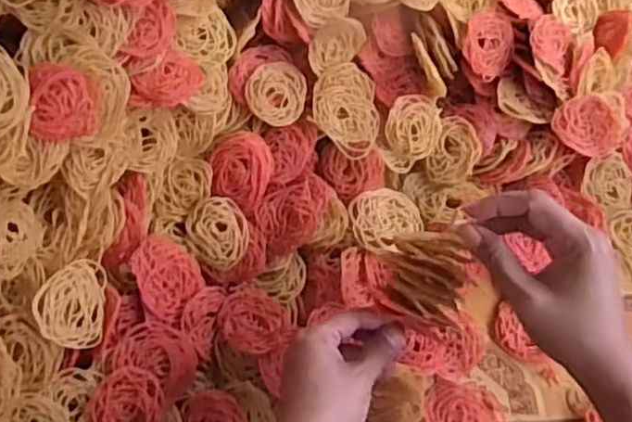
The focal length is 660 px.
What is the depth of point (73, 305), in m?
0.508
